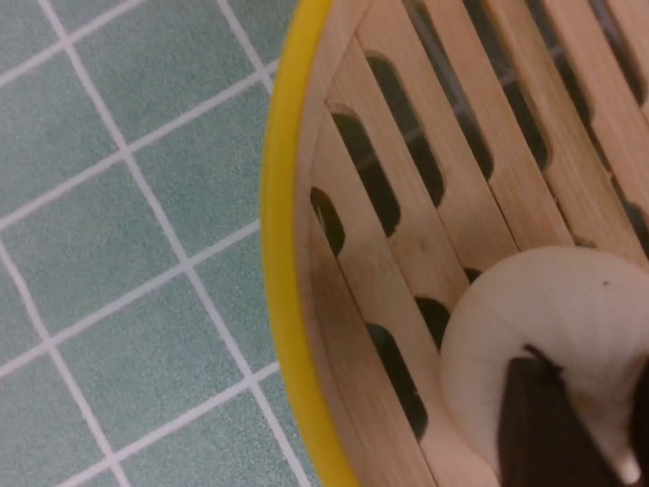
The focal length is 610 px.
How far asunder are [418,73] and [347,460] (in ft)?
0.307

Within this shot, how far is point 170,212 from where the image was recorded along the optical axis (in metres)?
0.189

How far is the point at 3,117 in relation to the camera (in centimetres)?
19.6

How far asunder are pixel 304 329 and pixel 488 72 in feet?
0.269

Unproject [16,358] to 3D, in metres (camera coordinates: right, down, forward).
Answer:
(-0.094, 0.035, 0.191)

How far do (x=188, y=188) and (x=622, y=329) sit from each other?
13.0cm

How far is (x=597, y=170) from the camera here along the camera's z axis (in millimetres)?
148

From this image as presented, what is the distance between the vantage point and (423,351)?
0.146 meters

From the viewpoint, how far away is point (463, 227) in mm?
149

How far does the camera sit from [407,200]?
15.1cm

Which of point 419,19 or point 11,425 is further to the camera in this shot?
point 11,425

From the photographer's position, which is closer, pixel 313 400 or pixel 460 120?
pixel 313 400

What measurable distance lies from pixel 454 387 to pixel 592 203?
2.43 inches

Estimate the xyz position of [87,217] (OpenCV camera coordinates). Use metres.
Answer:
(-0.072, -0.008, 0.192)

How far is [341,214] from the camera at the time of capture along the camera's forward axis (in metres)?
0.152

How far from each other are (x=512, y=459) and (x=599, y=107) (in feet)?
0.305

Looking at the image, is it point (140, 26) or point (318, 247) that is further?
point (140, 26)

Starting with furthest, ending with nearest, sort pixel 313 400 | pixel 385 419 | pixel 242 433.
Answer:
pixel 242 433 → pixel 385 419 → pixel 313 400

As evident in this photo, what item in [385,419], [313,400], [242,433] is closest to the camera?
[313,400]

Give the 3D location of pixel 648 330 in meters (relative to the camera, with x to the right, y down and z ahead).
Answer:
(0.057, 0.015, 0.106)

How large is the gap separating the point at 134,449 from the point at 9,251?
0.072 meters

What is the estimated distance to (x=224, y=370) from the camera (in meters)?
0.184

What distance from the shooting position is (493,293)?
115 mm
